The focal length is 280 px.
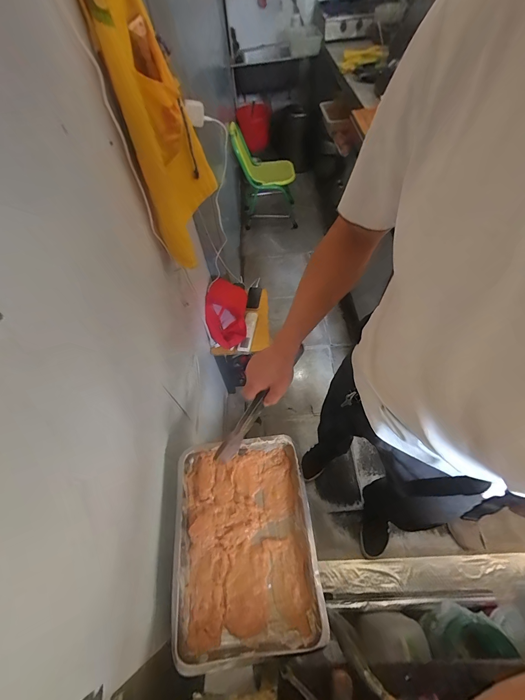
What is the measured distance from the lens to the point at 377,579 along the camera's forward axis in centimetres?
104.9

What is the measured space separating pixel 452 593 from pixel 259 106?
3.078 metres

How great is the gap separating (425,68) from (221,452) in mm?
577

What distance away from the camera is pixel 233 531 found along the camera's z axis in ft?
1.861

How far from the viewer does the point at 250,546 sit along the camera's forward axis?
55.7 centimetres

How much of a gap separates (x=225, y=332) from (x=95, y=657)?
93.6cm

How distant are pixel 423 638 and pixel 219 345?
106.8 cm

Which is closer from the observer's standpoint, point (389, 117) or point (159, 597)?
point (389, 117)

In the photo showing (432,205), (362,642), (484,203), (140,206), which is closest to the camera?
(484,203)

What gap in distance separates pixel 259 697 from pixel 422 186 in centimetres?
68.3

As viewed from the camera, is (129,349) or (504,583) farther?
(504,583)

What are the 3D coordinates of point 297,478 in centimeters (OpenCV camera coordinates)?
(7.4, 27.5, 60.9)

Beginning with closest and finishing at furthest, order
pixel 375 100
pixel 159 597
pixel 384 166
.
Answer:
pixel 384 166 < pixel 159 597 < pixel 375 100

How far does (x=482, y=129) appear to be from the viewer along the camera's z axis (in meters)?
0.192

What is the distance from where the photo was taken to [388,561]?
108.6cm

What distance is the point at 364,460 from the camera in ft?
4.168

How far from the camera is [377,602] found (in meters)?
0.958

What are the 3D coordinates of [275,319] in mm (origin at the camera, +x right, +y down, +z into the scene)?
(82, -191, 1765)

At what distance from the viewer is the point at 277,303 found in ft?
5.881

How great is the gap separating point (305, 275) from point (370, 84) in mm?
1546

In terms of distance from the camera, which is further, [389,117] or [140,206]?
[140,206]

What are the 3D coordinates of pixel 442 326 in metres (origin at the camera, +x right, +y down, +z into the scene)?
(0.166, -0.022, 0.262)

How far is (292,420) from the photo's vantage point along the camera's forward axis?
1.397 m
